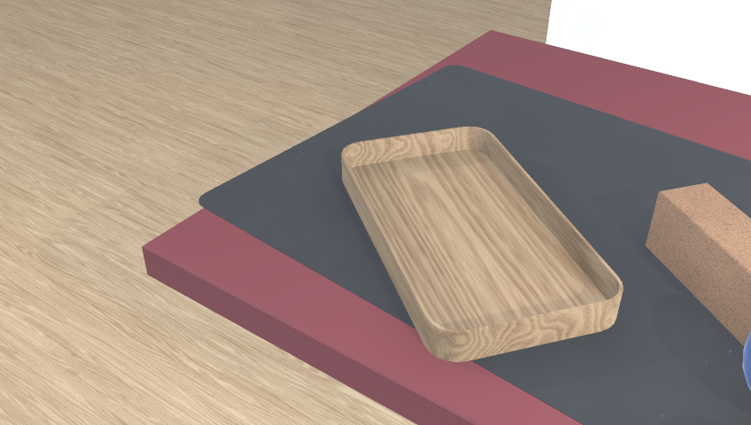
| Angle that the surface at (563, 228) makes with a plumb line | 0° |
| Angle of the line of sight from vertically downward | 55° |
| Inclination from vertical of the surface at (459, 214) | 90° |
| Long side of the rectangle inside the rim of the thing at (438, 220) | 0.226 metres |
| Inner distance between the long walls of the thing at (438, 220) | 0.123 metres |
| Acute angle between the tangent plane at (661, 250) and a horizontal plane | 90° |
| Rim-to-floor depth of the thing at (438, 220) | 0.021 metres |
